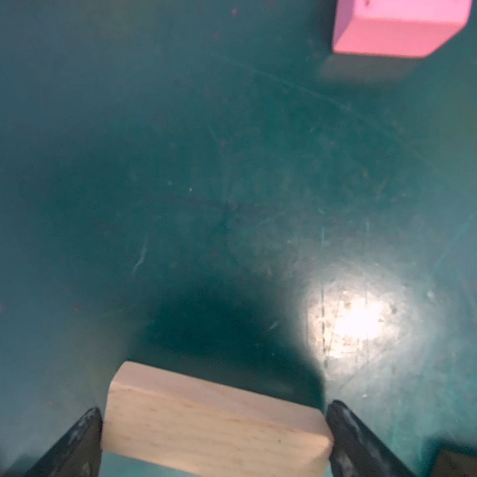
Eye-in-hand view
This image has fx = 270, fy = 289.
my fingertips and the tan block located at (x=209, y=429): how far apart? 1.3 cm
